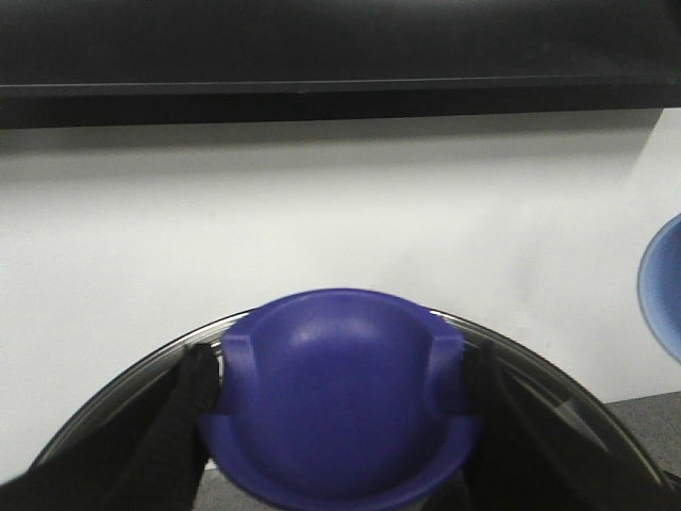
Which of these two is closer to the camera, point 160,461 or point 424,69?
point 160,461

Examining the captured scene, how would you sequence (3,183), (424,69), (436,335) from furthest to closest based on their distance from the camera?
(3,183)
(424,69)
(436,335)

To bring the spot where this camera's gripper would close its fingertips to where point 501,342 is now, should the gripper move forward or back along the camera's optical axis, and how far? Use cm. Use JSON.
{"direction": "forward", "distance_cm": 7.0}

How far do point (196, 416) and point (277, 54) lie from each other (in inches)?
9.79

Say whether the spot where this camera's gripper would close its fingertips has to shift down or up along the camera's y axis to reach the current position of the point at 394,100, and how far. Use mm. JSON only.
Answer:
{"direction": "up", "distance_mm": 114}

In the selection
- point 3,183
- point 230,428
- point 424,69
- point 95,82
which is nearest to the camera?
point 230,428

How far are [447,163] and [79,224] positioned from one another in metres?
0.271

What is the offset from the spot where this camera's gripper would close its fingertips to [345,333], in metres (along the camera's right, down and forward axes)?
(0.001, -0.008, 0.016)

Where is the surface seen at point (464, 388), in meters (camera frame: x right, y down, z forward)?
(0.026, 0.032, 0.111)

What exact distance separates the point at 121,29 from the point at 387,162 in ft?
0.650

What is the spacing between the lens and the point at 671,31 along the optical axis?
14.66 inches

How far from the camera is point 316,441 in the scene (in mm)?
114

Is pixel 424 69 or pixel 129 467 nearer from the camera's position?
pixel 129 467

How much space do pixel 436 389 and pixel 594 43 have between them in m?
0.324

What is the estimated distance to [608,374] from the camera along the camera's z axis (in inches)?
20.52

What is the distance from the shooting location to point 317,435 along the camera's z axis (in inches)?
4.52

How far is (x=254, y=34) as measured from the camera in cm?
30.4

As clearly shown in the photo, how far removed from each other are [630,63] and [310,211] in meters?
0.243

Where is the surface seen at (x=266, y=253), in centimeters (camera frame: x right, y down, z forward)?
(-5.7, 1.5, 40.0)

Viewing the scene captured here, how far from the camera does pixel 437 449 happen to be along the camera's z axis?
0.106 m

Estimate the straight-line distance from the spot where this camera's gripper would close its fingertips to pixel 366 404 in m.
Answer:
0.010

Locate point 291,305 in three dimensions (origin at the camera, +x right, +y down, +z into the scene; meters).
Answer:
(-0.013, 0.018, 0.132)

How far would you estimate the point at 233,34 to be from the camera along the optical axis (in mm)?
301

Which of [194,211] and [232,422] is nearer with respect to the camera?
[232,422]

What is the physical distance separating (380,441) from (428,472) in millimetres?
22

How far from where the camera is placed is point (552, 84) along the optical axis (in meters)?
0.336

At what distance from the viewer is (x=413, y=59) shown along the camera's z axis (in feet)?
1.060
